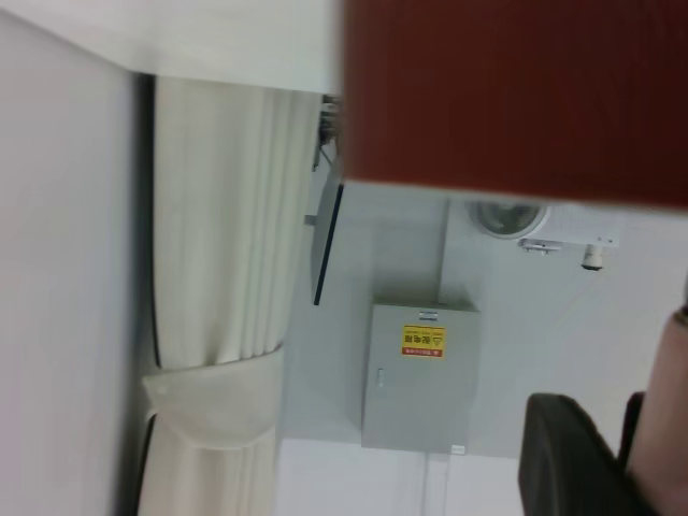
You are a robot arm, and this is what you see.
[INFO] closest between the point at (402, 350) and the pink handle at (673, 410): pink handle at (673, 410)
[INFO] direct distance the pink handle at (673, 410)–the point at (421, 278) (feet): 8.8
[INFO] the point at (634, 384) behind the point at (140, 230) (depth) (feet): 6.5
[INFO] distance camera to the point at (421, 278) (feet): 9.1
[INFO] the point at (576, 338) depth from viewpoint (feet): 9.0
